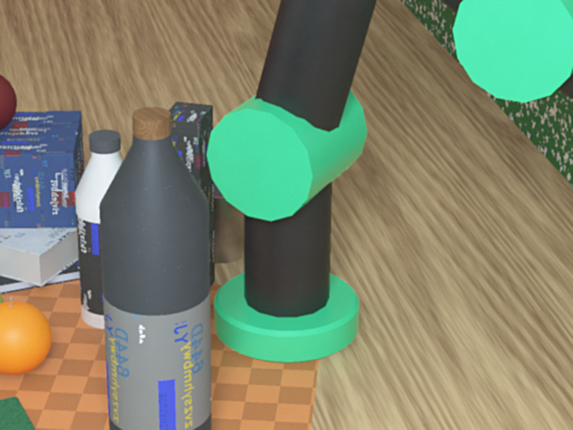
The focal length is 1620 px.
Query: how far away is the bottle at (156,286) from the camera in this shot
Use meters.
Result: That's 1.28 metres.
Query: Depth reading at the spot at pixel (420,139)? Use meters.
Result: 2.03 metres or so.
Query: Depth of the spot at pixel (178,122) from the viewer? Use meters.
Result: It's roughly 1.56 metres from the lens.
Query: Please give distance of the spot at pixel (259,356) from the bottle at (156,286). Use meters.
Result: 0.27 metres or so.
